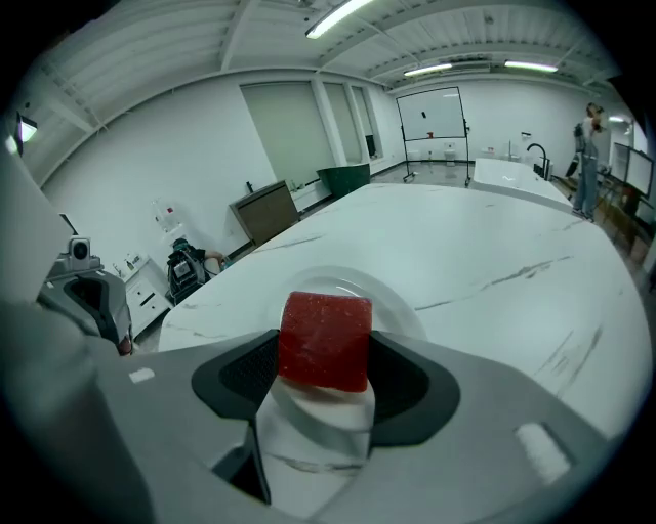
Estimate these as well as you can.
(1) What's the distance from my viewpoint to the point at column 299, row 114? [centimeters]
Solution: about 240 centimetres
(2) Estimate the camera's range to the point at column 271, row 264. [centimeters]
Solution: about 28 centimetres
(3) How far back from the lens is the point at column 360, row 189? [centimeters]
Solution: about 50 centimetres
